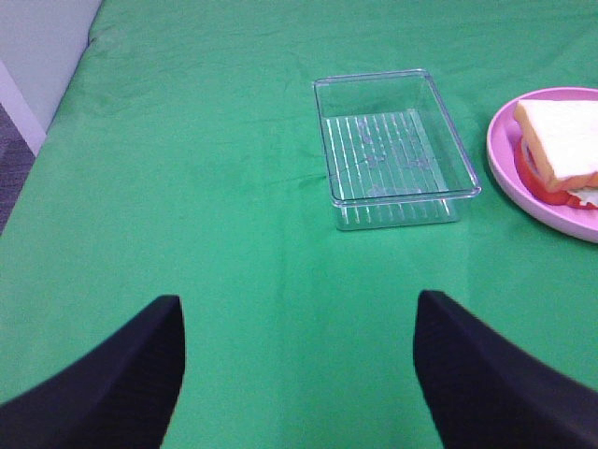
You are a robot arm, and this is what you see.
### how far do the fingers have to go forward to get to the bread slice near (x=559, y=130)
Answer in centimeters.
Approximately 33.3cm.

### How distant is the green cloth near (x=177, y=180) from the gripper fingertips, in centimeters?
40.0cm, roughly.

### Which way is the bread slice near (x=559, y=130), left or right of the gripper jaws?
The answer is right.

